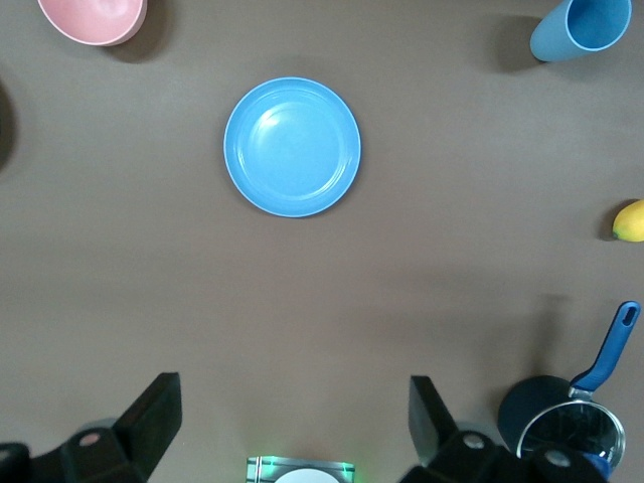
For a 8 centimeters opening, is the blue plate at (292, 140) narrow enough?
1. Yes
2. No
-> 2. No
